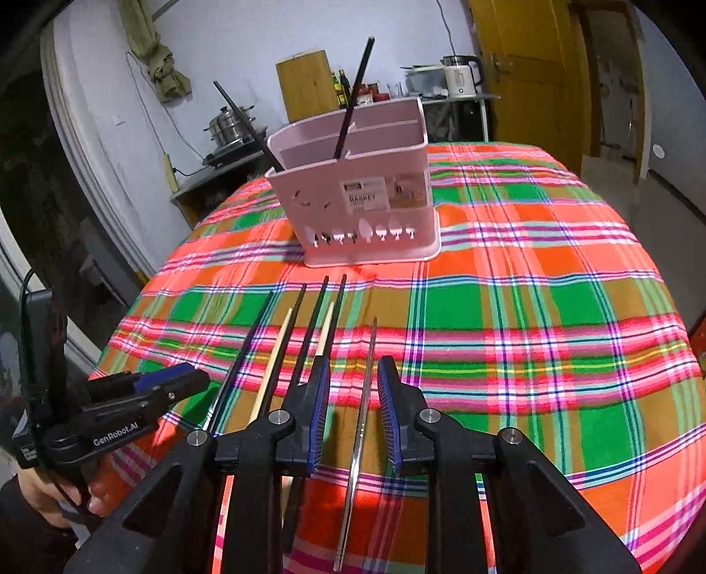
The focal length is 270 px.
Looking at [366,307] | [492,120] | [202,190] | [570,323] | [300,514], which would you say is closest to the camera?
[300,514]

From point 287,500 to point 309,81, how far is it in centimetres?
178.8

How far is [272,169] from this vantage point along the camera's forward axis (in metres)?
0.239

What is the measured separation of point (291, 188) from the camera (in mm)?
227

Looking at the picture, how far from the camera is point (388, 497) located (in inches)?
4.79

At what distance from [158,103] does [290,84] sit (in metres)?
0.843

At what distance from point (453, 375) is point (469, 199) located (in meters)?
0.236

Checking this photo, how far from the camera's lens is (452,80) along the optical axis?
3.164ft

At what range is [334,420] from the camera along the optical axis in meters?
0.166

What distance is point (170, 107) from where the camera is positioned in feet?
3.859

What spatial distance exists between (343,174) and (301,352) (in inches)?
5.83

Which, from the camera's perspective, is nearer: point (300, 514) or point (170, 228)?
point (300, 514)

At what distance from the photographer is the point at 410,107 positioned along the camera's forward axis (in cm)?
22.2

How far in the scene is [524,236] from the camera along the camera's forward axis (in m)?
0.232

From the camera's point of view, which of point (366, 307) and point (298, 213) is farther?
point (298, 213)

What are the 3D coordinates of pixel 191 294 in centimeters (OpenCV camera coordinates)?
(-21.4, -0.2, 31.9)

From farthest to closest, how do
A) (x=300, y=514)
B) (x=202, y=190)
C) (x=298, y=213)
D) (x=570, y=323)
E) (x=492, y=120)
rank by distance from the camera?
(x=202, y=190), (x=492, y=120), (x=298, y=213), (x=570, y=323), (x=300, y=514)

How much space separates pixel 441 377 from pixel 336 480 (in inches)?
3.72

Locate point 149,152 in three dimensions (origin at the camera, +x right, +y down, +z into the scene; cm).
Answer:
(-108.1, -77.0, 100.4)

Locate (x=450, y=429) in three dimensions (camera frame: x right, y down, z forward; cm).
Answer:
(3.0, 4.0, 7.1)

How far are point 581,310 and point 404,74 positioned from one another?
5.704 feet

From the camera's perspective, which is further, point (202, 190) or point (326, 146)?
point (202, 190)

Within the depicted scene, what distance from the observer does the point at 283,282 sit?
28.3 cm
